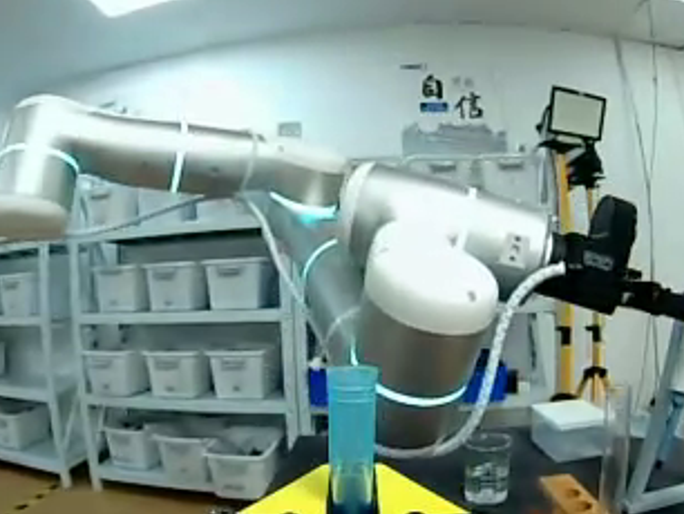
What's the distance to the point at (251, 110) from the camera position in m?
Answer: 2.70
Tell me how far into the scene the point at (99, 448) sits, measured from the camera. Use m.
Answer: 2.31
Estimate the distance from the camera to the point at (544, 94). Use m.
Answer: 2.53
